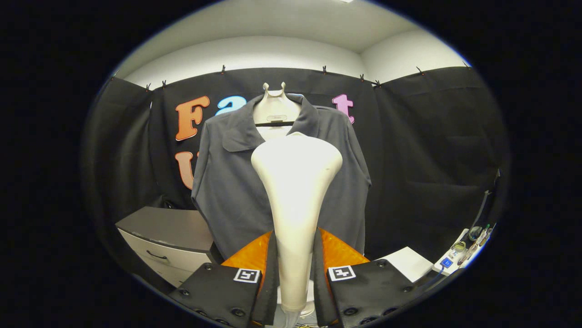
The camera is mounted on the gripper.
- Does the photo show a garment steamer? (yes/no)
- yes
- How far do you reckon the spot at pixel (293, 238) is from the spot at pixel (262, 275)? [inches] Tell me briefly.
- Around 2.3 inches.
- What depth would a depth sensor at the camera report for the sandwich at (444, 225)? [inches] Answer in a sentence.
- I don't see any sandwich in this image.
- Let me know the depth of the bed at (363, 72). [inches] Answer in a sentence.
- This photo doesn't show any bed.
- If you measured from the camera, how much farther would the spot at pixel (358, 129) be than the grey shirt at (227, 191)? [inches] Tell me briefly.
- Roughly 33.1 inches.
